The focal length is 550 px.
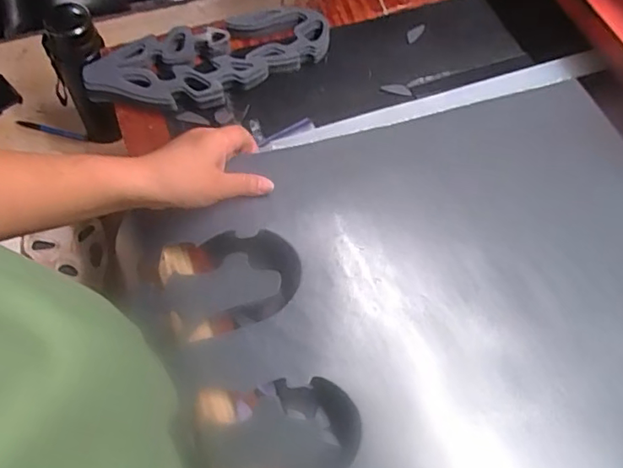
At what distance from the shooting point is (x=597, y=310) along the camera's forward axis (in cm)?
48.7

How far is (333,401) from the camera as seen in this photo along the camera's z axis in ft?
1.421

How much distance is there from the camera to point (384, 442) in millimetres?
419

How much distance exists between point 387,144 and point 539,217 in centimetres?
15.9

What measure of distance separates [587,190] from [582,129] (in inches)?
3.03

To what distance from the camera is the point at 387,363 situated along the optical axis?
17.72 inches

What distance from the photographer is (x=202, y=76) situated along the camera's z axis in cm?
61.6

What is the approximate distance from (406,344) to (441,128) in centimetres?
23.5

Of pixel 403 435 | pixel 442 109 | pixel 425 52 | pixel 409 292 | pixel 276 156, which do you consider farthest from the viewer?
pixel 425 52

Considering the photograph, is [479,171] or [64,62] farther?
[64,62]

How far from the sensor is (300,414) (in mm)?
432

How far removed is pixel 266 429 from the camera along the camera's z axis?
430mm

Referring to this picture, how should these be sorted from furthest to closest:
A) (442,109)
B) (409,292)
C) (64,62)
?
1. (64,62)
2. (442,109)
3. (409,292)

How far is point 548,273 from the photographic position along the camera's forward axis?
19.84 inches

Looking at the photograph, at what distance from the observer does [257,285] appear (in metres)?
0.482

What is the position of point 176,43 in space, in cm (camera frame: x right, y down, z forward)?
(-15.9, -22.4, 64.9)

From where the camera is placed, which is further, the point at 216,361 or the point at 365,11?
the point at 365,11

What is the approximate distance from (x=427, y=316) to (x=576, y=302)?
5.24 inches

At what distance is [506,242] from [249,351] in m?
0.255

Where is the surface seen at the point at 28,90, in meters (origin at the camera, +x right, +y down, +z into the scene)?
(-0.512, -0.259, 0.978)

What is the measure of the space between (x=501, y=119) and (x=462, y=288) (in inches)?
8.07

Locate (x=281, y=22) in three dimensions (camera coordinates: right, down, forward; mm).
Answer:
(-37, -255, 673)

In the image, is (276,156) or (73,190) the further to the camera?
(276,156)
